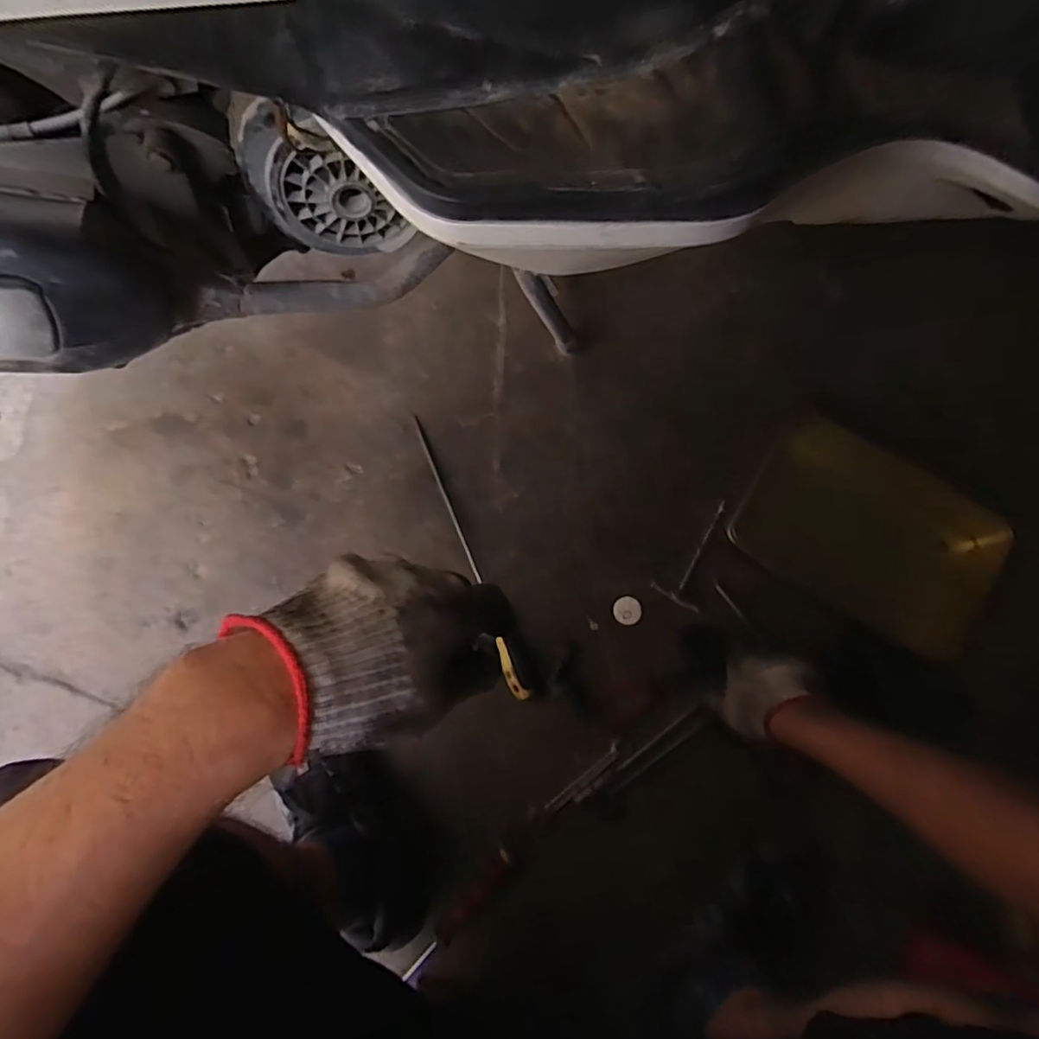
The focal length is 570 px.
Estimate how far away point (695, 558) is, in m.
0.740
